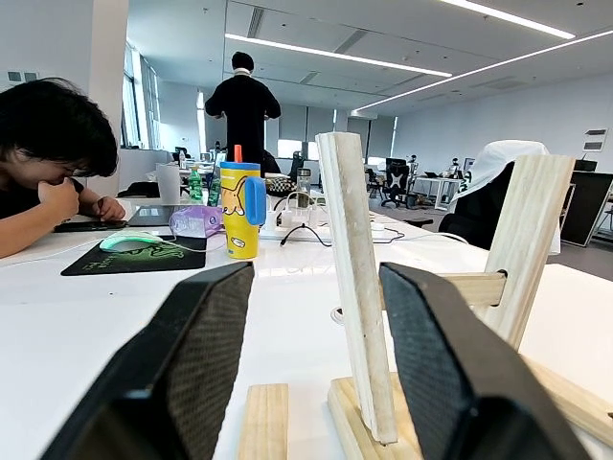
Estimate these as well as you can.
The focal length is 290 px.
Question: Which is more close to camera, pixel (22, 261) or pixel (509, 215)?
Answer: Pixel (509, 215) is closest.

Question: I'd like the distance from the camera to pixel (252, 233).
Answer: 0.645 metres.

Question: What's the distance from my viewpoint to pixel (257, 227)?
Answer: 0.653 metres.

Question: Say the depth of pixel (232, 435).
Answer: It's roughly 0.238 metres from the lens.

